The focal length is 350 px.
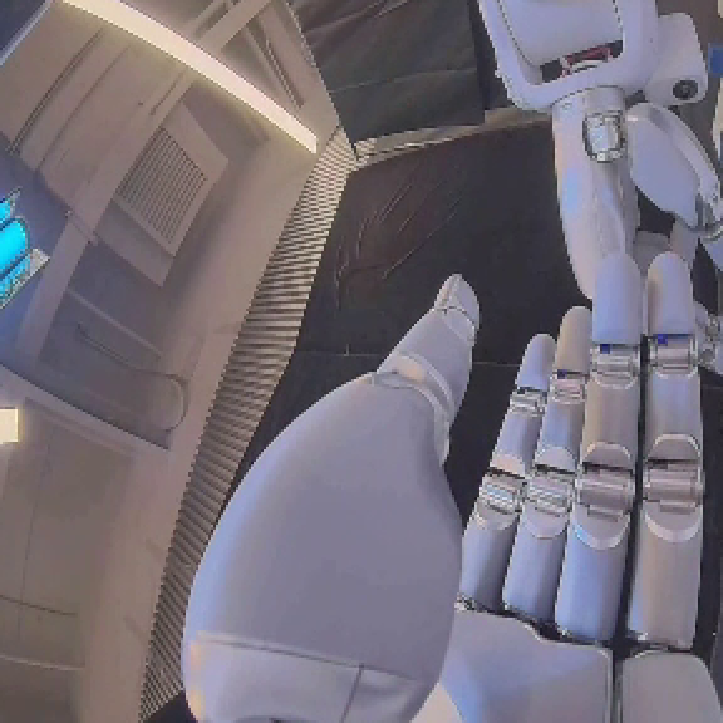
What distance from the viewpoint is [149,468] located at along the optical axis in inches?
67.24

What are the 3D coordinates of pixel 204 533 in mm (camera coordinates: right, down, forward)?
(-707, 570, 1343)

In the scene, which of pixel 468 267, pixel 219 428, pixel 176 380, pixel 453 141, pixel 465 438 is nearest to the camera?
pixel 465 438

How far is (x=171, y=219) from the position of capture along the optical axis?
2072 millimetres

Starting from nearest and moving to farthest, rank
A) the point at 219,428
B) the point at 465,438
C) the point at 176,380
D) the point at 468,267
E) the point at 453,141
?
the point at 465,438
the point at 468,267
the point at 453,141
the point at 219,428
the point at 176,380

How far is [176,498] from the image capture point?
157.4cm

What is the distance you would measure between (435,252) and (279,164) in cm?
171.6

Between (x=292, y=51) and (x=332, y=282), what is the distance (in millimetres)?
2172

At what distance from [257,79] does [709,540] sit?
3.14 meters

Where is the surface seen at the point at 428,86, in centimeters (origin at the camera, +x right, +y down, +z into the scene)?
(21.0, -83.2, 112.3)

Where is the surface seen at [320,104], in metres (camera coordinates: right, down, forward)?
(-0.362, -1.541, 2.340)

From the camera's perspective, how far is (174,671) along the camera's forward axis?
114.6cm

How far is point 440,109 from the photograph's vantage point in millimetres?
1166

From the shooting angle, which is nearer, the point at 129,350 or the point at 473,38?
the point at 473,38

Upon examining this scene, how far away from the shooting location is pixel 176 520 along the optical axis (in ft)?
5.01

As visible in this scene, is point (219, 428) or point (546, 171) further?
point (219, 428)

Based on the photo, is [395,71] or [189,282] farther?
[189,282]

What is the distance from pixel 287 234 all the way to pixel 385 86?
2.682 feet

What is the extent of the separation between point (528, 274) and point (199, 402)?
164.5 centimetres

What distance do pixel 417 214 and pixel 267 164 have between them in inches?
66.00

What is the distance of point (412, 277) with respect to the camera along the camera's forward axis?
106.4 cm

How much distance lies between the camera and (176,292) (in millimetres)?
2098

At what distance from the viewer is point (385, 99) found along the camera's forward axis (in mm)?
1229
